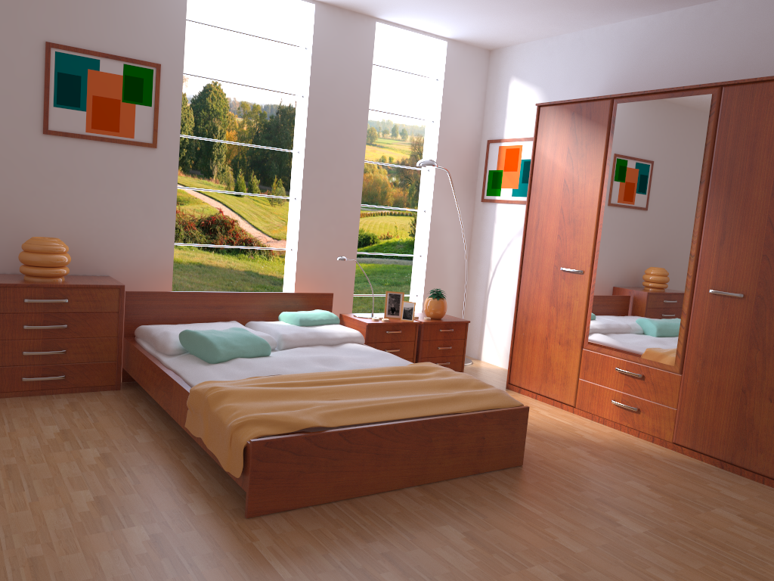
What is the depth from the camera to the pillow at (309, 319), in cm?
446.9
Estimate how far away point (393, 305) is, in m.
4.74
